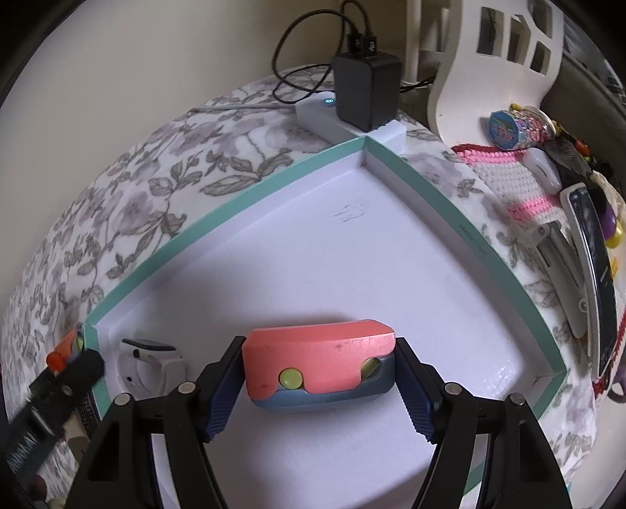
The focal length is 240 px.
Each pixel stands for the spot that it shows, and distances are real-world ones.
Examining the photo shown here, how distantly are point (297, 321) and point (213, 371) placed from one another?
0.222 feet

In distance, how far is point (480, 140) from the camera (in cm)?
21.4

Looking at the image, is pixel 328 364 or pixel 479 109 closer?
pixel 328 364

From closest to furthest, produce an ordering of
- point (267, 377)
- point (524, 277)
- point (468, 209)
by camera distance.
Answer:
point (267, 377)
point (524, 277)
point (468, 209)

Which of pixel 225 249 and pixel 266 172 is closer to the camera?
pixel 225 249

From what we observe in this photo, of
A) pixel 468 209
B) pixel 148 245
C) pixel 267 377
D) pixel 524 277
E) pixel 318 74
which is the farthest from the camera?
pixel 318 74

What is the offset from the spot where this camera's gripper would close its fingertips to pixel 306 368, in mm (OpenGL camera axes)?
(-5, -2, 33)

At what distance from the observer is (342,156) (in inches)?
6.68

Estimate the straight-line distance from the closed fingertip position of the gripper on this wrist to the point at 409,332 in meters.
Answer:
0.05

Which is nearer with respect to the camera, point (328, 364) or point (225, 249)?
point (328, 364)

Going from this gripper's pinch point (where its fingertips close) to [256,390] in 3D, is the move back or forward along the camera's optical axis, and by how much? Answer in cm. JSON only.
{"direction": "back", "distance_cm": 3.6}

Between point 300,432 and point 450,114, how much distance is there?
0.33 m

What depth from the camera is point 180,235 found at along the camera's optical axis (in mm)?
146

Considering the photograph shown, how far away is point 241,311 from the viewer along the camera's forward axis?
0.15 metres

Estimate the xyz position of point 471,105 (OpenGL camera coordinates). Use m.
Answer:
(0.190, 0.210, -0.194)

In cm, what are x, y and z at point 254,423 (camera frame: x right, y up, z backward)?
(-3.8, -8.8, -12.1)

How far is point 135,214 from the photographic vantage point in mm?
208

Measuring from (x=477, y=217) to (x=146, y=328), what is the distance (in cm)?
27.9

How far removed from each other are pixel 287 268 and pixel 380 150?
11.3cm

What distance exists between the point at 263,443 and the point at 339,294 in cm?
10.4

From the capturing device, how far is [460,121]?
206 millimetres

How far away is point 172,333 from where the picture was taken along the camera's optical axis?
148mm

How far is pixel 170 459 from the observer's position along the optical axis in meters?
0.04

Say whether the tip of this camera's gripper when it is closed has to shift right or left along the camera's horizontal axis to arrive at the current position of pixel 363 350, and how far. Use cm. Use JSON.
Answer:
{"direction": "right", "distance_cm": 1.9}

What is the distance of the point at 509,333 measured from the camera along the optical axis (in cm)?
12.1

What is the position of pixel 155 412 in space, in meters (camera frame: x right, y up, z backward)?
(-0.057, -0.048, -0.061)

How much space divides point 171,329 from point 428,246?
0.19 m
